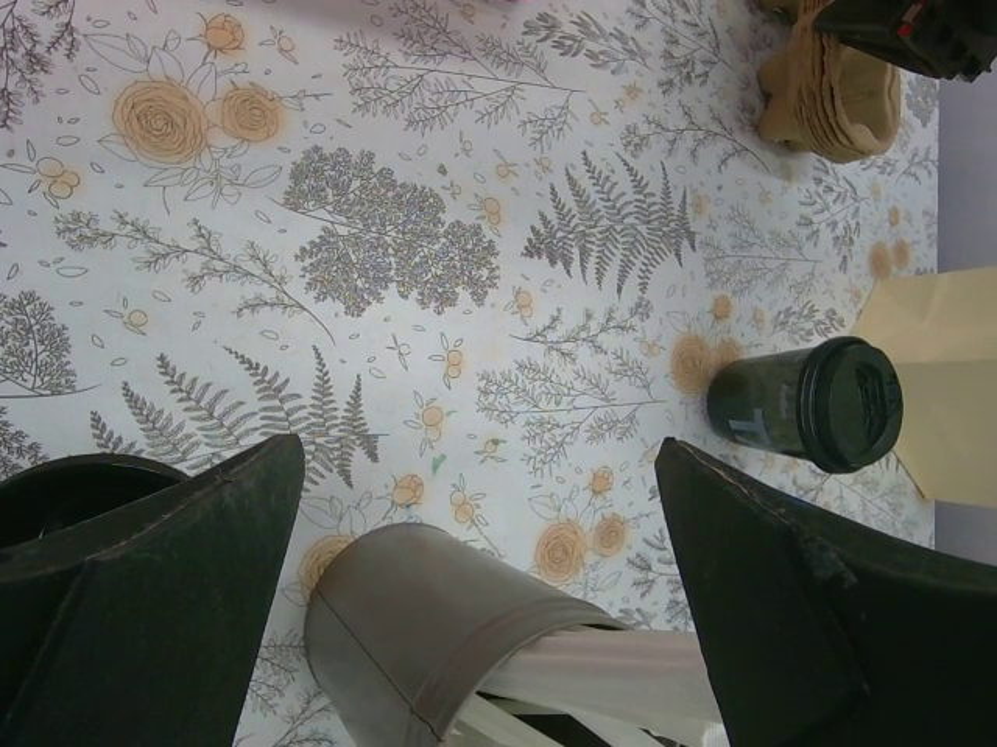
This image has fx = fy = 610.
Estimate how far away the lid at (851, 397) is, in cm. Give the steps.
True span ≈ 8.5 cm
Edges: (851, 338), (851, 472)
Span in pixels = 472 - 338 = 134 px
Distance = focal length * true span / span in pixels = 610 * 8.5 / 134 = 38.7 cm
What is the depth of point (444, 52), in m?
0.356
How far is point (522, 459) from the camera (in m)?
0.382
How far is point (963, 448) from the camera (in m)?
0.540
